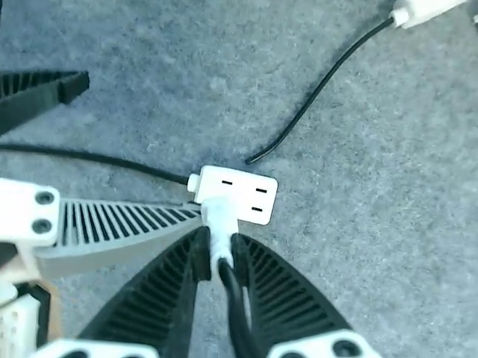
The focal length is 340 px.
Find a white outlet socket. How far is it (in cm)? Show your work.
Location: (243, 192)
Endpoints: (187, 182), (273, 203)
Apparent span = √((273 − 187)² + (203 − 182)²) = 89 px
Physical span ≈ 5.9 cm
Depth = focal length × physical span ÷ apparent span = 340 × 5.9 ÷ 89 = 22.5 cm
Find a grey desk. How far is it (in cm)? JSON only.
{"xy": [373, 246], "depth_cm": 23.6}
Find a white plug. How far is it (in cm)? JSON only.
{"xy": [215, 224], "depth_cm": 14.1}
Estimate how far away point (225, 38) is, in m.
0.237
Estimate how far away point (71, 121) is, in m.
0.240
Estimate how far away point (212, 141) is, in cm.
23.7
